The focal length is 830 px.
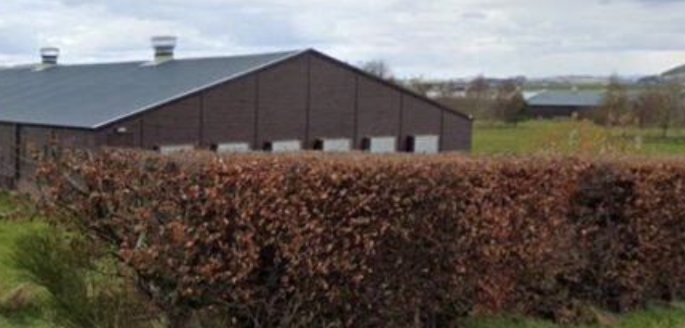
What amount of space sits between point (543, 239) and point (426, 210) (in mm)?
1643

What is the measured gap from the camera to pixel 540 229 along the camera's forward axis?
7459 mm

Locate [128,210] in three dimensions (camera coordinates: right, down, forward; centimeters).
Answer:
(-138, 30, 540)

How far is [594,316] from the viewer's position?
7.96m

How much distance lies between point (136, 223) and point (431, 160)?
2528 millimetres

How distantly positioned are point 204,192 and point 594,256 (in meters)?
4.53

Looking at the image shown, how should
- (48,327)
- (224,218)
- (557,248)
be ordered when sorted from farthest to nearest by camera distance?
(557,248)
(48,327)
(224,218)

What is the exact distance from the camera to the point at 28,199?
19.1 ft

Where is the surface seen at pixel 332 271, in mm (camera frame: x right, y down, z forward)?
(-73, 754, 5835)

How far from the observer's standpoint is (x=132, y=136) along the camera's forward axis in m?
24.0

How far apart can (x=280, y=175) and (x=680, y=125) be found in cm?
6243

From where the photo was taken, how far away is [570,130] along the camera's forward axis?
77.2ft

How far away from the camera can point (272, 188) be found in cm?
548

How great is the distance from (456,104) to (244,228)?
229 feet

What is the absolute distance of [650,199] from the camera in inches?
333

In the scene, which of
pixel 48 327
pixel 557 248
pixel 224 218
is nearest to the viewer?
pixel 224 218

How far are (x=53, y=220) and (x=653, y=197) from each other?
5.86m

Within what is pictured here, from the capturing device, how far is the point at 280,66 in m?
28.3

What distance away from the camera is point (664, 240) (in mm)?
8666

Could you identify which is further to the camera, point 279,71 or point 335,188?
point 279,71

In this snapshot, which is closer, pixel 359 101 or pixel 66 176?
pixel 66 176

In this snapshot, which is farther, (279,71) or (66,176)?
(279,71)

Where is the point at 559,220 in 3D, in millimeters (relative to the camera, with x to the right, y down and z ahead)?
(2003, 519, 7666)
